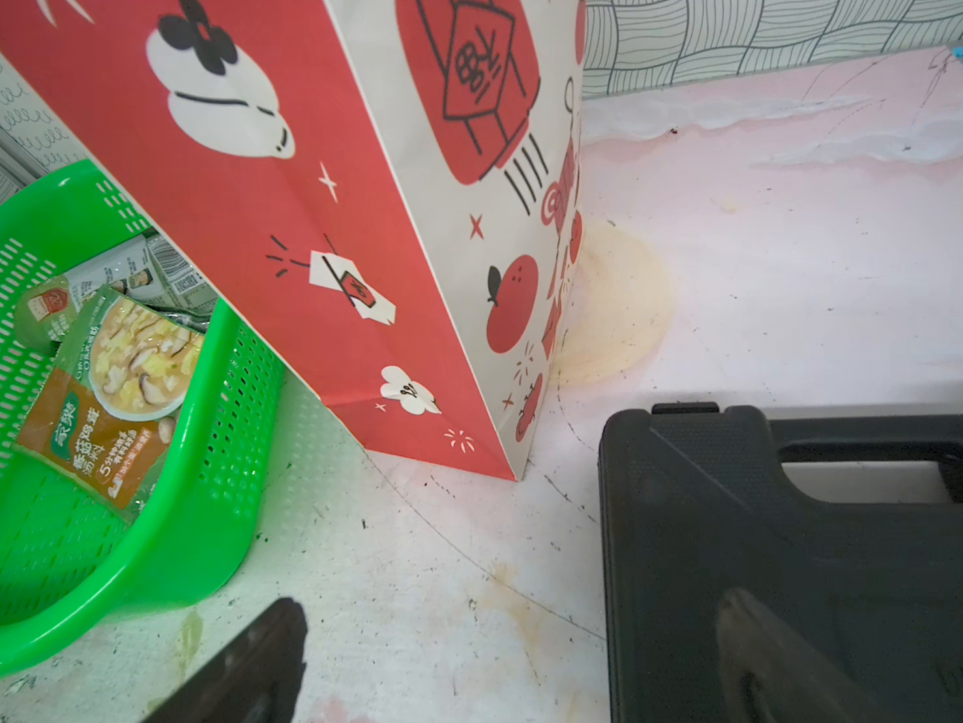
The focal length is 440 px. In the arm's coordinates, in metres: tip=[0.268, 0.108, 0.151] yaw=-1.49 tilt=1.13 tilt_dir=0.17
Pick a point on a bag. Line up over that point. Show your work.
Bag: pixel (339, 136)
Going straight down, the gripper lands at: (560, 677)
Gap right in the picture ≈ -0.035 m
Gap up in the picture ≈ 0.093 m
Picture right, in the arm's axes = (cos(yaw), sin(yaw)) = (cos(-1.49), sin(-1.49)) = (0.081, -0.997)
Picture up, in the arm's axes = (-sin(yaw), cos(yaw)) = (0.997, 0.081)
Move = gap right × picture right + gap up × picture up = -0.035 × (0.081, -0.997) + 0.093 × (0.997, 0.081) = (0.090, 0.042) m
Target = tip + move = (0.268, 0.108) + (0.090, 0.042) = (0.358, 0.150) m
Distance to move = √(0.090² + 0.042²) = 0.099 m
Lined up before moving (within 0.02 m)? 0.099 ≥ 0.02, so no
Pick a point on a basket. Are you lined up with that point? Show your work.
Basket: pixel (13, 560)
Going straight down, the gripper lands at: (560, 677)
Gap right in the picture ≈ -0.350 m
Gap up in the picture ≈ 0.057 m
Picture right, in the arm's axes = (cos(yaw), sin(yaw)) = (cos(-1.49), sin(-1.49)) = (0.081, -0.997)
Picture up, in the arm's axes = (-sin(yaw), cos(yaw)) = (0.997, 0.081)
Move = gap right × picture right + gap up × picture up = -0.350 × (0.081, -0.997) + 0.057 × (0.997, 0.081) = (0.028, 0.354) m
Target = tip + move = (0.268, 0.108) + (0.028, 0.354) = (0.296, 0.462) m
Distance to move = √(0.028² + 0.354²) = 0.355 m
Lined up (within 0.02 m)? 0.355 ≥ 0.02, so no
